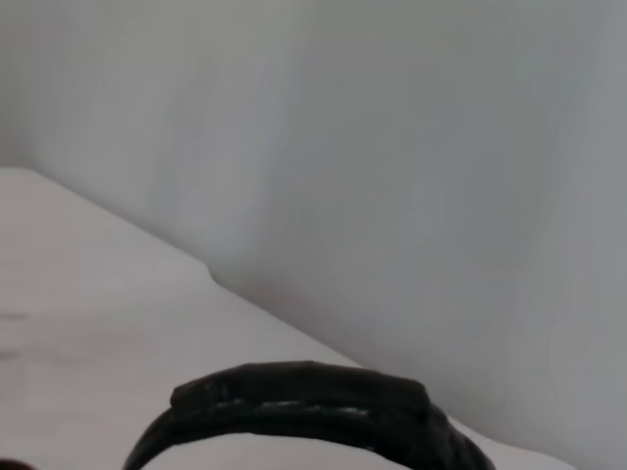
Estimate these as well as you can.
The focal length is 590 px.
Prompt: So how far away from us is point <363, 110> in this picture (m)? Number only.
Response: 0.539

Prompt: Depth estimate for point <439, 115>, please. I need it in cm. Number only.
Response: 49.6

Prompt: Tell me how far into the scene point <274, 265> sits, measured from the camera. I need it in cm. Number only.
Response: 63.0

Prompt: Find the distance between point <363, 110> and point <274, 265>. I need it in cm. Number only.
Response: 19.4

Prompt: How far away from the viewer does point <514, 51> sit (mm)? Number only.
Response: 453

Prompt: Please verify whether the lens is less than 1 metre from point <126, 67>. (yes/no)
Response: yes

